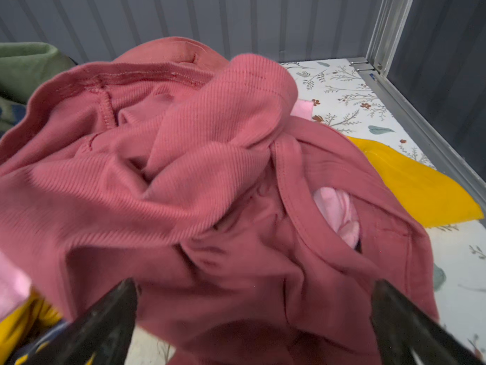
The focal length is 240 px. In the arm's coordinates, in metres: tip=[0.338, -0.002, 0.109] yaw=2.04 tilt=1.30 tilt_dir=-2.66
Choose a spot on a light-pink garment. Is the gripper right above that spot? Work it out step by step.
Light-pink garment: pixel (335, 207)
Going straight down, the gripper lands at: (254, 336)
Offset right in the image ≈ 0.063 m
Offset up in the image ≈ 0.077 m
Image right, in the arm's axes = (cos(yaw), sin(yaw)) = (cos(2.04), sin(2.04)) = (-0.452, 0.892)
Image up, in the arm's axes = (-sin(yaw), cos(yaw)) = (-0.892, -0.452)
Move = offset right × image right + offset up × image up = 0.063 × (-0.452, 0.892) + 0.077 × (-0.892, -0.452) = (-0.097, 0.021) m
Target = tip + move = (0.338, -0.002) + (-0.097, 0.021) = (0.241, 0.019) m
Length of the move = √((-0.097)² + 0.021²) = 0.099 m
Lined up (within 0.02 m)? 0.099 ≥ 0.02, so no
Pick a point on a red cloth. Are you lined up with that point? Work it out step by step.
Red cloth: pixel (244, 293)
Going straight down, the gripper lands at: (254, 336)
Offset right in the image ≈ -0.005 m
Offset up in the image ≈ 0.016 m
Image right, in the arm's axes = (cos(yaw), sin(yaw)) = (cos(2.04), sin(2.04)) = (-0.452, 0.892)
Image up, in the arm's axes = (-sin(yaw), cos(yaw)) = (-0.892, -0.452)
Move = offset right × image right + offset up × image up = -0.005 × (-0.452, 0.892) + 0.016 × (-0.892, -0.452) = (-0.012, -0.012) m
Target = tip + move = (0.338, -0.002) + (-0.012, -0.012) = (0.326, -0.014) m
Length of the move = √((-0.012)² + (-0.012)²) = 0.017 m
Lined up (within 0.02 m)? 0.017 < 0.02, so yes
